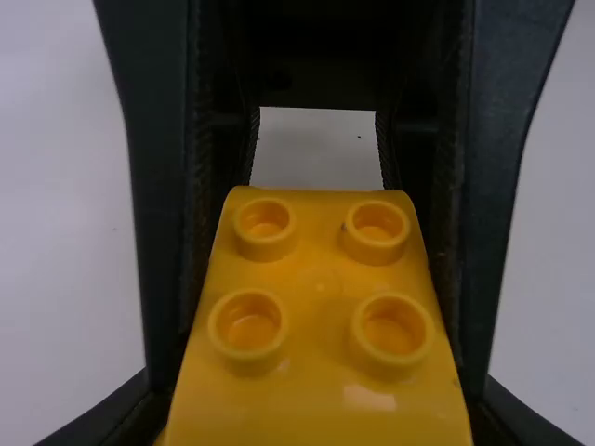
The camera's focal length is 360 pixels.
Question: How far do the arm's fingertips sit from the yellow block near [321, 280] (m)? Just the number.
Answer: 0.047

